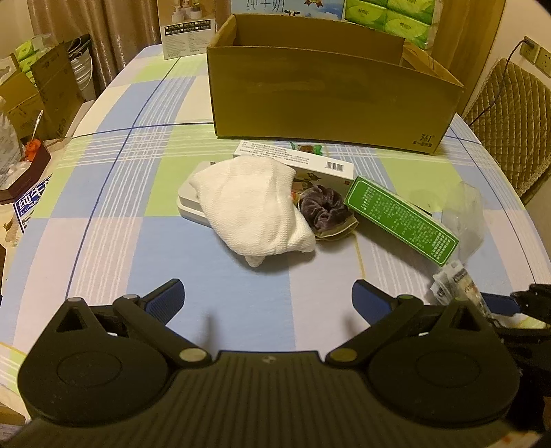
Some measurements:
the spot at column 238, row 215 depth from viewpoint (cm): 20
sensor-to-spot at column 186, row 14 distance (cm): 43
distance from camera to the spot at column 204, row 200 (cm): 21
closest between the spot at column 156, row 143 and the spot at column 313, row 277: spot at column 313, row 277
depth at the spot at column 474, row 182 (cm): 32
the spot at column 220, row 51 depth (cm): 23
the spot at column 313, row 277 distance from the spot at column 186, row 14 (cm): 61
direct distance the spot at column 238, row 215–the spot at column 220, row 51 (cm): 18
